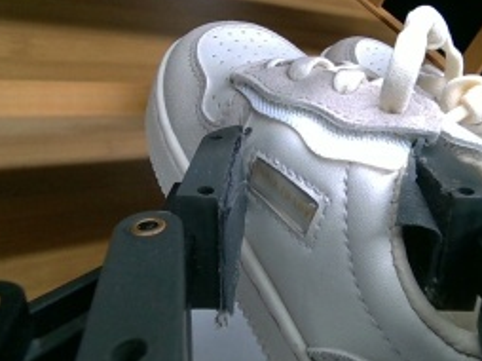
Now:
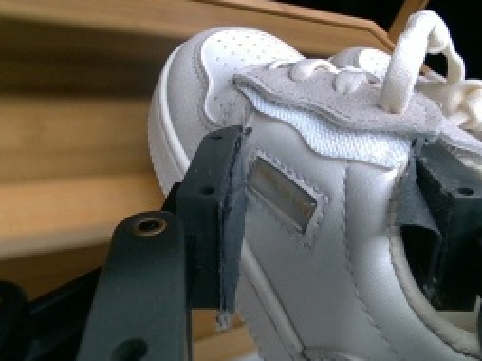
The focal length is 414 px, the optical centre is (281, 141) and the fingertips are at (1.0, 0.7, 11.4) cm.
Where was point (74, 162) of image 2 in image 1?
[59, 71]
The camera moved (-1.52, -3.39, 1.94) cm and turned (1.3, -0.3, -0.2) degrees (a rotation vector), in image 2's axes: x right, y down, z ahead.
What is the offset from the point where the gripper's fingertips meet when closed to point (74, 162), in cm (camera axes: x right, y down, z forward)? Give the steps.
In image 1: (59, 71)
Lens distortion: small
Corrected for the turn = (59, 71) rotated by (-1.3, 0.3, 0.2) degrees = (63, 80)
Disparity in y = 80 - 162 = -82 px
Pixels from centre = 80 - 141 = -61 px
Depth = (focal length · move down - pixels from centre · move ahead) / disparity = (414 · (-3.39) - (-61) · 1.94) / (-82) = (-1403.46 - (-118.34)) / (-82) = -1285.12 / (-82) = 15.7 cm
Right of the camera = (x - centre x) · depth / focal length = (74 - 281) · 15.7 / 414 = -7.8 cm
Down from the camera = (y - centre y) · depth / focal length = (162 - 141) · 15.7 / 414 = 0.8 cm
From the fingertips = (right, down, depth) - fingertips = (-7.8, 0.8, 15.7) - (1.0, 0.7, 11.4) = (-8.8, 0.1, 4.3) cm
Would closing now pinch that exact spot? no
